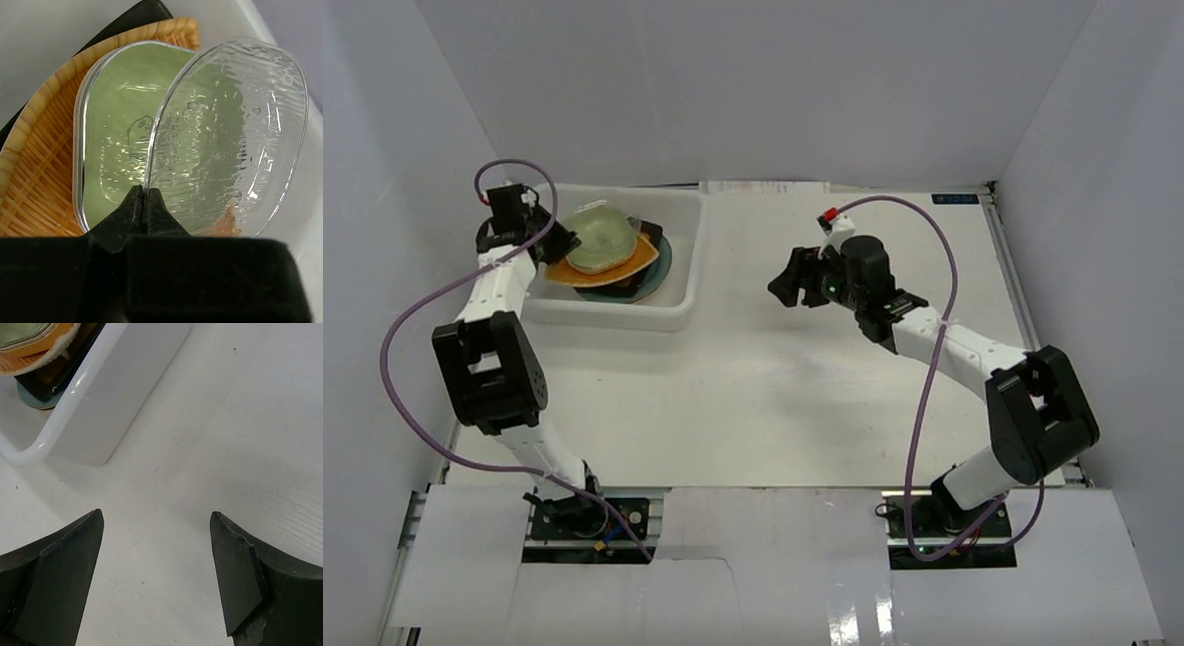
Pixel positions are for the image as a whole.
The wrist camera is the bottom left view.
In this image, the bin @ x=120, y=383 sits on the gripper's left.
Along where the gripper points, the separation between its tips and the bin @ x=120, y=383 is 20 cm.
